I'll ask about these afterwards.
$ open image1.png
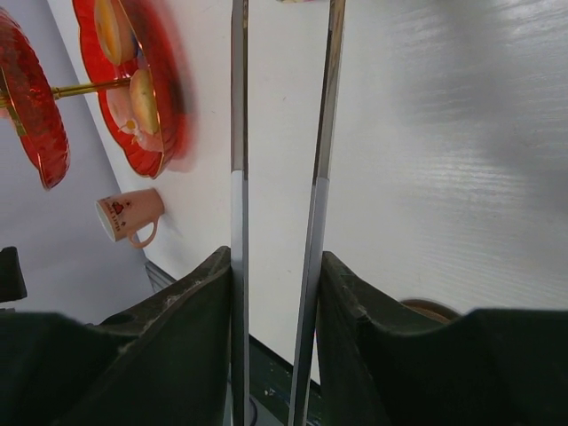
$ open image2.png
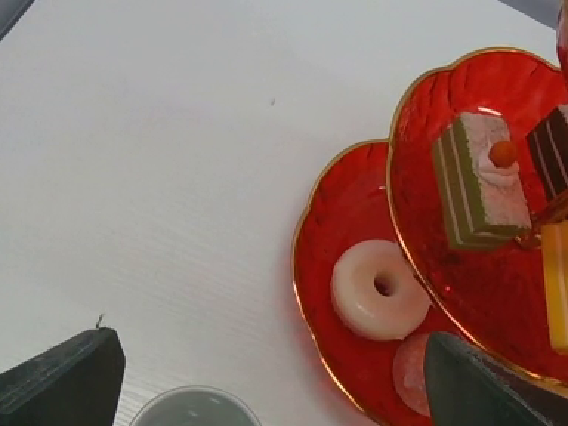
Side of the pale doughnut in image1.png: left.
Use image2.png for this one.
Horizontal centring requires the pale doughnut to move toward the left.
